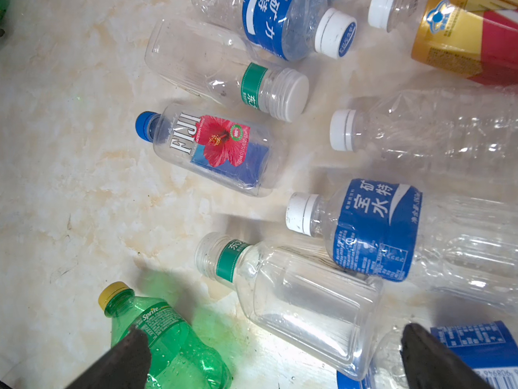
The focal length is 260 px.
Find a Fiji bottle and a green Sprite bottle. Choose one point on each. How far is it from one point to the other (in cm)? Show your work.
Fiji bottle: pixel (211, 151), depth ≈ 23.1 cm
Green Sprite bottle: pixel (171, 353), depth ≈ 23.4 cm
Difference across the image ≈ 17.3 cm
Depth difference = 23.4 - 23.1 = 0.3 cm
Distance = √(difference across the image² + depth difference²) = √(17.3² + 0.3²) = 17.3 cm
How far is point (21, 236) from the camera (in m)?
0.420
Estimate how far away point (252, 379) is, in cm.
25.2
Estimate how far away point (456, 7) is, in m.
0.161
